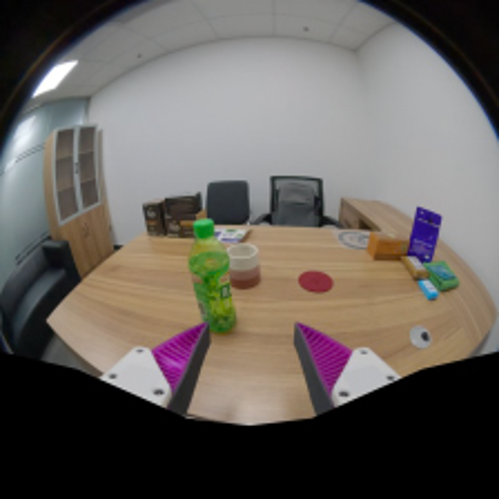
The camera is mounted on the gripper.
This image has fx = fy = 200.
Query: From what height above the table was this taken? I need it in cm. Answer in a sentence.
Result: It's 28.0 centimeters up.
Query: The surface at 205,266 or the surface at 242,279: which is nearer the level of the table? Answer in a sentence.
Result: It's the surface at 242,279.
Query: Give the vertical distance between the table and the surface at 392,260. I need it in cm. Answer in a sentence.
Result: It's 0.0 centimeters up.
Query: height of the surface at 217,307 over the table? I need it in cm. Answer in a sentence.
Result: Its height is 6.3 centimeters.
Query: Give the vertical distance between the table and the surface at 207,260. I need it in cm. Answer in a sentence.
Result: Its height is 14.6 centimeters.
